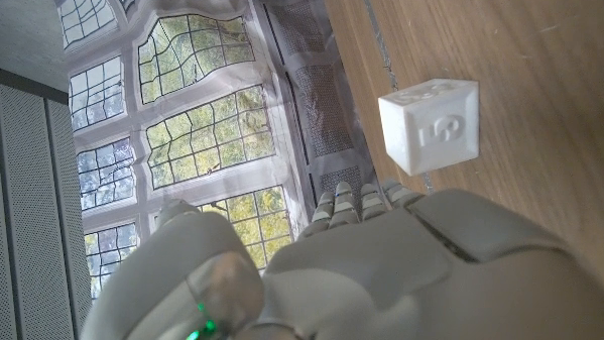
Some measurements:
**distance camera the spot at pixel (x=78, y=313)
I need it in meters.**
1.161 meters or so.

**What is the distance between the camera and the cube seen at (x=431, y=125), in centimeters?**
That's 16.5 centimeters.

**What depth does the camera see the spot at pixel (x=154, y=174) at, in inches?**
About 23.0 inches.

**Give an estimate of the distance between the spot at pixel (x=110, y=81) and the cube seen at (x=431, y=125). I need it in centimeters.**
Approximately 83.6 centimeters.

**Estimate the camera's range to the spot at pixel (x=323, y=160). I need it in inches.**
Roughly 20.5 inches.

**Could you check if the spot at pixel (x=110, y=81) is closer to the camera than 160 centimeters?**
yes

